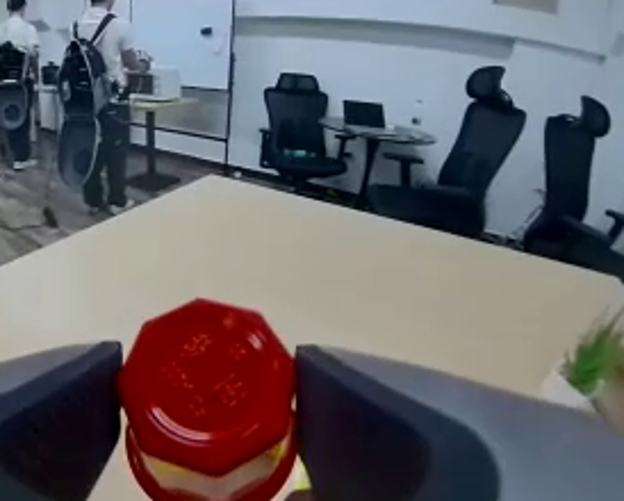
the spot at pixel <112, 94> further than 0.7 m from cam
Yep.
the spot at pixel <504, 274> further than 0.99 m from cam
Nope.
the spot at pixel <256, 110> further than 2 m from cam
Yep.
the spot at pixel <299, 80> further than 1 m from cam
Yep.
the spot at pixel <142, 115> further than 2 m from cam
Yep.
the spot at pixel <395, 39> further than 3 m from cam
Nope.
Camera-to-spot at pixel <297, 155> range? Round it. Answer in a sentence.
The distance from the camera to the spot at pixel <297, 155> comes out to 2.5 m.
